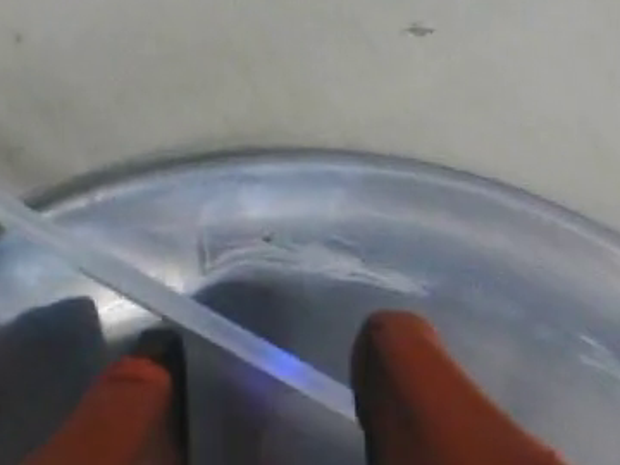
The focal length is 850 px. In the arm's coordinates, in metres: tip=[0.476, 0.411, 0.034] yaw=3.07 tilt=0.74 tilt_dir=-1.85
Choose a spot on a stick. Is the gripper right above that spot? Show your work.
Stick: at (66, 248)
Going straight down, the gripper lands at: (232, 421)
Offset right in the image ≈ -0.033 m
Offset up in the image ≈ 0.030 m
Image right, in the arm's axes = (cos(yaw), sin(yaw)) = (cos(3.07), sin(3.07)) = (-0.997, 0.072)
Image up, in the arm's axes = (-sin(yaw), cos(yaw)) = (-0.072, -0.997)
Move = offset right × image right + offset up × image up = -0.033 × (-0.997, 0.072) + 0.030 × (-0.072, -0.997) = (0.031, -0.032) m
New position = tip + move = (0.476, 0.411) + (0.031, -0.032) = (0.507, 0.379) m
Length of the move = √(0.031² + (-0.032)²) = 0.045 m
Lined up (within 0.02 m)? 0.045 ≥ 0.02, so no
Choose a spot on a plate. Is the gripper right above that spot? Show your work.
Plate: at (495, 248)
Going straight down, the gripper lands at: (232, 421)
Offset right in the image ≈ 0.054 m
Offset up in the image ≈ 0.036 m
Image right, in the arm's axes = (cos(yaw), sin(yaw)) = (cos(3.07), sin(3.07)) = (-0.997, 0.072)
Image up, in the arm's axes = (-sin(yaw), cos(yaw)) = (-0.072, -0.997)
Move = offset right × image right + offset up × image up = 0.054 × (-0.997, 0.072) + 0.036 × (-0.072, -0.997) = (-0.056, -0.032) m
New position = tip + move = (0.476, 0.411) + (-0.056, -0.032) = (0.420, 0.379) m
Length of the move = √((-0.056)² + (-0.032)²) = 0.064 m
Lined up (within 0.02 m)? 0.064 ≥ 0.02, so no
